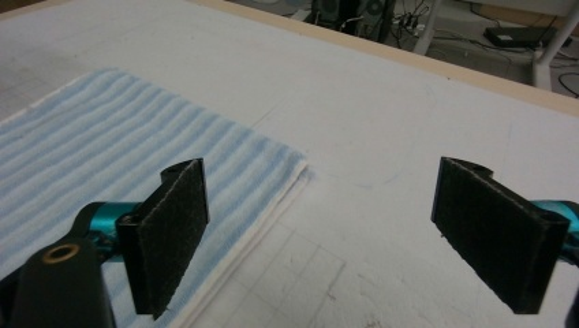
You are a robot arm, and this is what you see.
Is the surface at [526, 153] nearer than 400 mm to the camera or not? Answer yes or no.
Yes.

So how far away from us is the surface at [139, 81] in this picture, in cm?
Approx. 33.0 cm.

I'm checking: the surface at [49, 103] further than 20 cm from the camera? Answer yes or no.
Yes.

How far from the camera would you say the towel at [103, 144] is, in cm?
Approx. 26.2 cm.

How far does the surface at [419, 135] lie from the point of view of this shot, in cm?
Approx. 27.0 cm.

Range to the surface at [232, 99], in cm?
Approx. 30.9 cm.

